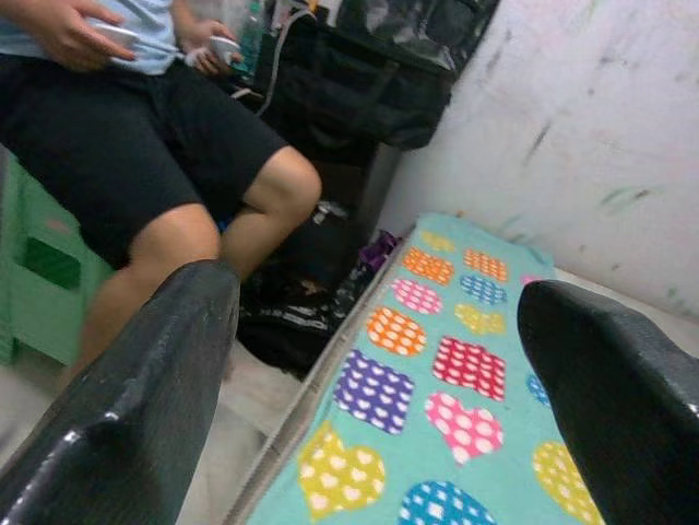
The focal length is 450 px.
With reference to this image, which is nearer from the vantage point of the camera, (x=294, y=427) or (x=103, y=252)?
(x=294, y=427)

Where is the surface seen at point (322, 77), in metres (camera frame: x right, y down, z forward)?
(-0.072, -0.474, 1.128)

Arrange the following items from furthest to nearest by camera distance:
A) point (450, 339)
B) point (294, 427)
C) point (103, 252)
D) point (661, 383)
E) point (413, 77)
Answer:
point (413, 77), point (450, 339), point (103, 252), point (294, 427), point (661, 383)

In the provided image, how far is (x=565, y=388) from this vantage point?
0.276 ft

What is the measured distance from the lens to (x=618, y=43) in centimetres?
123.3

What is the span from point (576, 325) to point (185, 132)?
88.4cm

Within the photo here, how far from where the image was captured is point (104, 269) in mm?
859

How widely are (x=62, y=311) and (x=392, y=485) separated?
77.5cm

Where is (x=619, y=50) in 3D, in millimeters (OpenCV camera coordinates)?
(754, -597, 1239)

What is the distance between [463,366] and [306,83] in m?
0.793

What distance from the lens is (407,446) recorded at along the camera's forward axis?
1.957ft

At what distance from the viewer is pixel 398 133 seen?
112.0 centimetres

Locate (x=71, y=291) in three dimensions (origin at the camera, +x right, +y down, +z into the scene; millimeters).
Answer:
(-565, 56, 899)

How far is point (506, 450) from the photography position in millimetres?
647

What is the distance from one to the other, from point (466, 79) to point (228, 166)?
0.859 m

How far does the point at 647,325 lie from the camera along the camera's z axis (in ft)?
0.240

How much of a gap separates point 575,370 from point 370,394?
60.5 centimetres

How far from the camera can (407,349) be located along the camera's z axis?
78.6cm

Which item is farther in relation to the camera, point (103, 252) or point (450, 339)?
point (450, 339)

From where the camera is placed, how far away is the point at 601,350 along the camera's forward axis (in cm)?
7.3

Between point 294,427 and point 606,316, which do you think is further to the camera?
point 294,427

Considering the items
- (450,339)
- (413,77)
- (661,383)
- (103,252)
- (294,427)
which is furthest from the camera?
(413,77)

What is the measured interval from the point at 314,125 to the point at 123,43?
1.789ft
